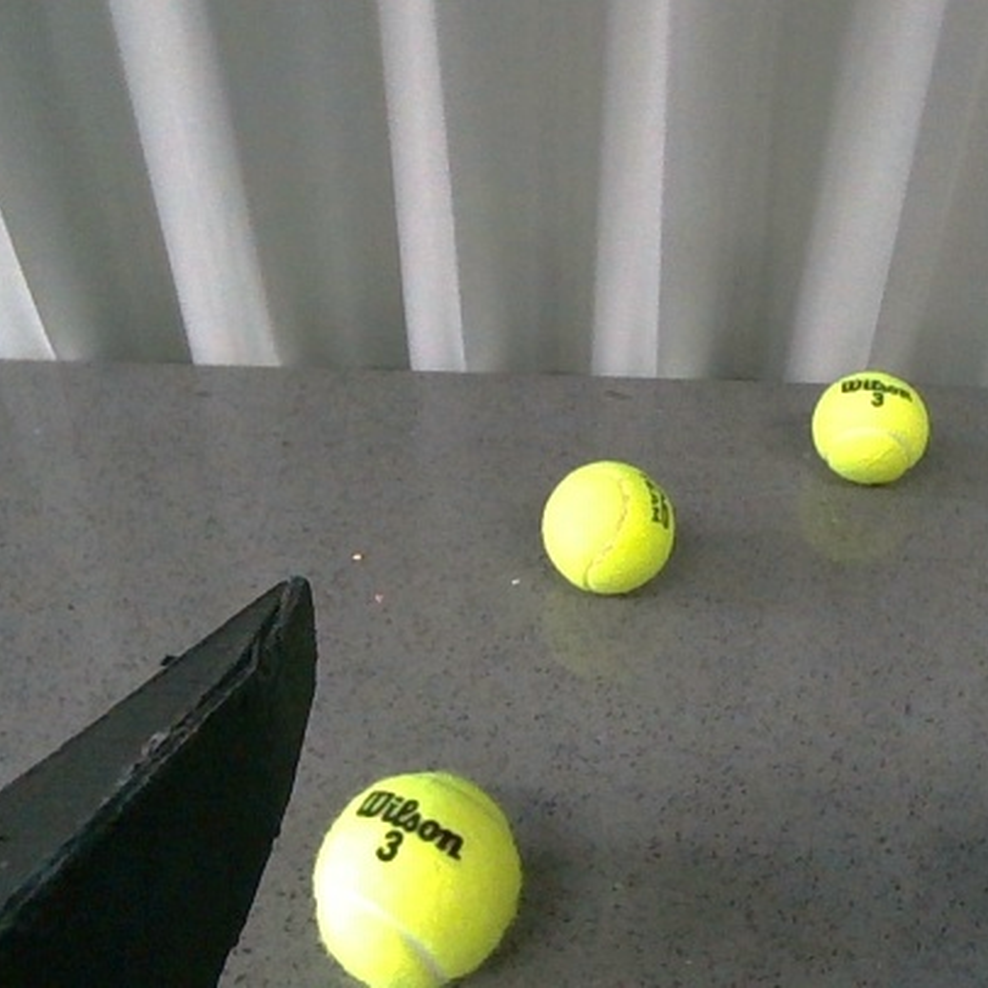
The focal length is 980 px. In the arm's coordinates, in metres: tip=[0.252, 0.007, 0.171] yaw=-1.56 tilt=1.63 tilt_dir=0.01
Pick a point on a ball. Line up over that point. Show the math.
Ball: at (418, 859)
Spot straight below the gripper: below the image
Error right in the image ~ -0.066 m
Error up in the image ~ 0.135 m
Image right, in the arm's axes = (cos(yaw), sin(yaw)) = (cos(-1.56), sin(-1.56)) = (0.011, -1.000)
Image up, in the arm's axes = (-sin(yaw), cos(yaw)) = (1.000, 0.011)
Move = error right * image right + error up * image up = -0.066 * (0.011, -1.000) + 0.135 * (1.000, 0.011) = (0.134, 0.067) m
New position = tip + move = (0.252, 0.007) + (0.134, 0.067) = (0.386, 0.074) m
Distance to move = sqrt(0.134**2 + 0.067**2) = 0.150 m
Lined up before moving (within 0.02 m)? 0.150 >= 0.02, so no
